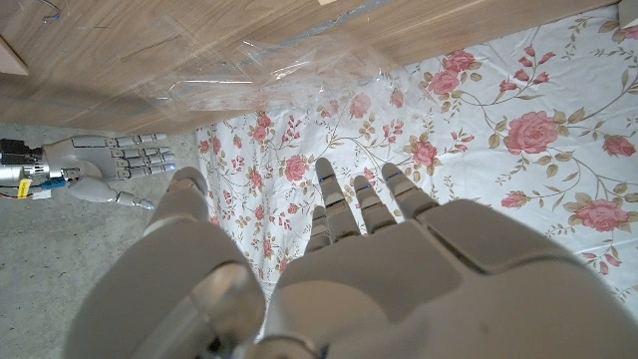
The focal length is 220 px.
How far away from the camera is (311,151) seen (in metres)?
0.713

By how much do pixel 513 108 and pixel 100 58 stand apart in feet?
2.580

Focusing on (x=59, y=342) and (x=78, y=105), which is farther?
(x=59, y=342)

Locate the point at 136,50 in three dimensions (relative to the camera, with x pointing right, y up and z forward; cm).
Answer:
(-28.9, 20.0, 36.0)

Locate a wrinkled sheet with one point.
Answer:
(260, 82)

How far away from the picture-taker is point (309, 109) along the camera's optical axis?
0.704 m

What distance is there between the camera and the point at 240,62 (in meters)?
0.428

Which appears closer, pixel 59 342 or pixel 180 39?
pixel 180 39

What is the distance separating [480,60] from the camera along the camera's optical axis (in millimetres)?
491

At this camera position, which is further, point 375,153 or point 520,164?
point 375,153

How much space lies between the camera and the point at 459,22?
1.308 ft

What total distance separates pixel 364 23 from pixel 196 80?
1.175 feet

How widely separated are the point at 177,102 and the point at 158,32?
29.4cm

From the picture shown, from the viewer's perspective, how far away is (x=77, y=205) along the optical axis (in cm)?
70.5

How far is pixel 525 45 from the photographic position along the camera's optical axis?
45.3 cm

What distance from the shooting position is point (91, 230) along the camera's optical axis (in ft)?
2.394

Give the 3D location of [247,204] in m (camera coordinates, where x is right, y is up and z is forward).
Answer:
(-0.268, -0.075, 0.898)

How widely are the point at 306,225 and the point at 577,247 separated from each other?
62.6cm
